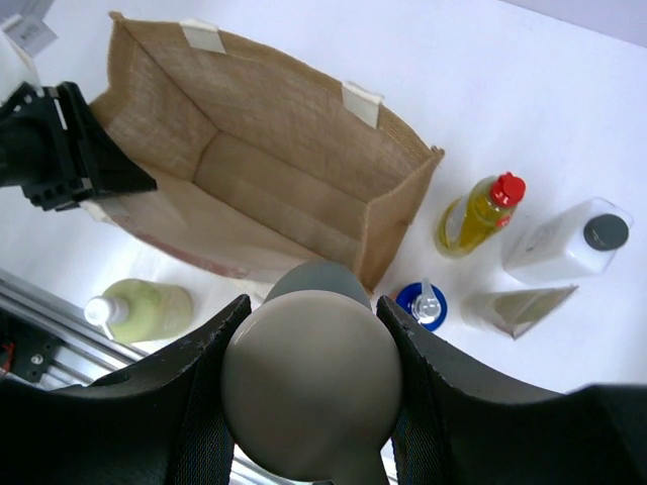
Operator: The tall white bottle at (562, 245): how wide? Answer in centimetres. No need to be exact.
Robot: About 8 centimetres.
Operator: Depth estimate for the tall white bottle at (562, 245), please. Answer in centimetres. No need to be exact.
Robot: About 41 centimetres.
